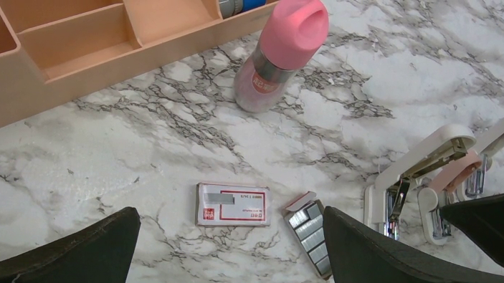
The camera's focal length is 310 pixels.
end effector approach distance the pink-capped bottle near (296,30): 4.7 in.
the pink-capped bottle L/R of the fingertips: Right.
